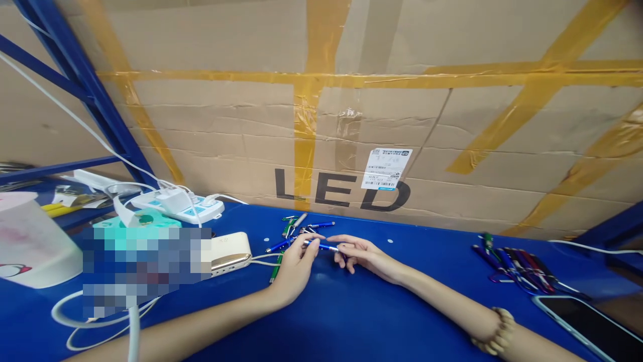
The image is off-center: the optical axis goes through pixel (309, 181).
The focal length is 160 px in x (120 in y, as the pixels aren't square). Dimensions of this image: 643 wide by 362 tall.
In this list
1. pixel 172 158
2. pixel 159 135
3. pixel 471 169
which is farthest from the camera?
pixel 172 158

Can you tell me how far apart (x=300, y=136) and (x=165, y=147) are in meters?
0.36

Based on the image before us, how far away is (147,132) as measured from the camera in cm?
38.3

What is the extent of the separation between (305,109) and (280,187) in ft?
0.83

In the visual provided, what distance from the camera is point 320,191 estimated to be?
16.27 inches

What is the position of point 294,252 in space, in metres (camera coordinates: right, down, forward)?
(-0.023, 0.148, 0.249)

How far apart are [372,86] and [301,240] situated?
1.187 feet

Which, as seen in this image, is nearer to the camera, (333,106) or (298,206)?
(333,106)

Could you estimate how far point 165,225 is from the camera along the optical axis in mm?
331

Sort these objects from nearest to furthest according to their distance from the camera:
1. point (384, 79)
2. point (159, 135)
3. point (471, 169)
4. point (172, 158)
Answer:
point (384, 79) < point (471, 169) < point (159, 135) < point (172, 158)

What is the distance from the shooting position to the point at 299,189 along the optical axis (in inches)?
16.75

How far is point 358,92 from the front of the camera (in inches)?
10.64

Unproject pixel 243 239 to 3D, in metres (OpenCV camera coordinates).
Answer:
(-0.130, 0.152, 0.314)

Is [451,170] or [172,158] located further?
[172,158]

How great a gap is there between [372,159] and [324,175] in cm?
11.7

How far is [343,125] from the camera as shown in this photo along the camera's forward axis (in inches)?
11.83

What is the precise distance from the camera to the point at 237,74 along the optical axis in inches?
11.19

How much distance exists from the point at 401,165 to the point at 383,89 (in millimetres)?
185

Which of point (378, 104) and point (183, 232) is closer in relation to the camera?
point (378, 104)

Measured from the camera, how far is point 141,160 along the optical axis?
1.422 feet

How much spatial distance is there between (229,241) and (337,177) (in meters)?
0.29

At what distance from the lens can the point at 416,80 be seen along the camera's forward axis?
0.25 meters

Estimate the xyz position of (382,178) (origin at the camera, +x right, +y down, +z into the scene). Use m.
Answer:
(0.166, -0.009, 0.359)
